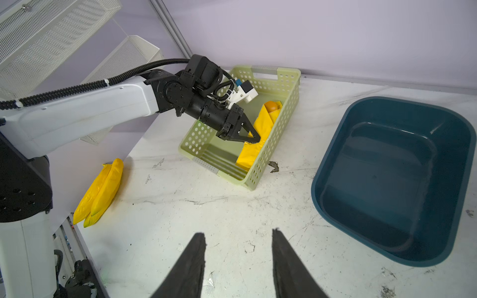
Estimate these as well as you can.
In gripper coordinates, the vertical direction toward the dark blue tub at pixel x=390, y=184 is down.
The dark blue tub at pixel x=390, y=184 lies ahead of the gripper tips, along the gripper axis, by 6.7 inches.
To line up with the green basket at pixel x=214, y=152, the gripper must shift left.
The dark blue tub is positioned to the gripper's right.
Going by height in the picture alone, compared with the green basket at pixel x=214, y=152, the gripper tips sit lower.
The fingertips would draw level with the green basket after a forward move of 14.0 inches.
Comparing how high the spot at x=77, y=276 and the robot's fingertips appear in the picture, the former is lower.
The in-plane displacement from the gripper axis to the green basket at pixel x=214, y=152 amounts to 2.2 inches left and 5.8 inches down.
